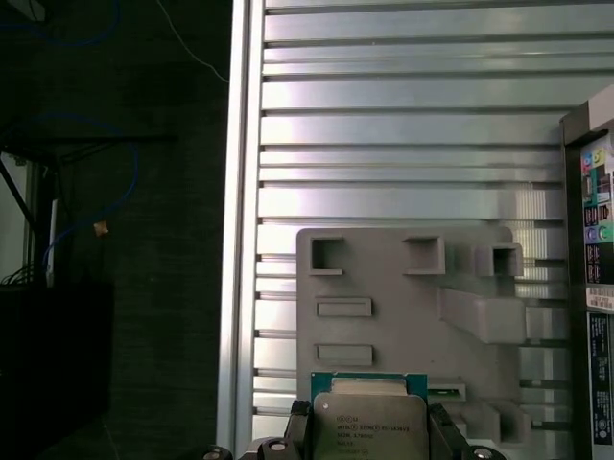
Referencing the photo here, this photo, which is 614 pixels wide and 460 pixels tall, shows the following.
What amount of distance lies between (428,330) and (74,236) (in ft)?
4.575

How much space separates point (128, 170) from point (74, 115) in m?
0.311

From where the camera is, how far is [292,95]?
41.3cm

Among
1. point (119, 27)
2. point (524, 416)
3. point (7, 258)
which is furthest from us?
point (119, 27)

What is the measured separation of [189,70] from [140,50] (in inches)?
8.33

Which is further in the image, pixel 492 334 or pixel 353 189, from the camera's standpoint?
pixel 353 189

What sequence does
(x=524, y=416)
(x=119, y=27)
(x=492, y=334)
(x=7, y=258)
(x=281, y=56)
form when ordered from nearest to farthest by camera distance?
(x=492, y=334) → (x=524, y=416) → (x=281, y=56) → (x=7, y=258) → (x=119, y=27)

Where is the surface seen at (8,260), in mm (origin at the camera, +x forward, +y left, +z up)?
(1235, 985, -80)

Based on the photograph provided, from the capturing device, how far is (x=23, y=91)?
4.735ft

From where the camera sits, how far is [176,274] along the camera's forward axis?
1.354 metres

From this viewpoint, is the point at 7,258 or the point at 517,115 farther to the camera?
the point at 7,258

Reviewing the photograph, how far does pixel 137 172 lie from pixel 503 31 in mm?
1289

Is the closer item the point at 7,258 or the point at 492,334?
the point at 492,334

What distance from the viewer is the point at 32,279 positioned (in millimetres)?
1281

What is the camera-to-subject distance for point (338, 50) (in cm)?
41.0

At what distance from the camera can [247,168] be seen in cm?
40.8

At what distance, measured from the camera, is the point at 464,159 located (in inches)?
15.60

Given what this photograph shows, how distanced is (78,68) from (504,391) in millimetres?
1700

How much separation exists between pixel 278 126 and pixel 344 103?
75mm

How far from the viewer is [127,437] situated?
1.337m

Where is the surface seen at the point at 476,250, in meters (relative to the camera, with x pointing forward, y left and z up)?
(0.385, -0.171, -0.015)

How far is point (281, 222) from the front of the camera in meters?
0.406

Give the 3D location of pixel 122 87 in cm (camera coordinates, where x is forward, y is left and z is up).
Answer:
(141.3, 69.6, 55.7)
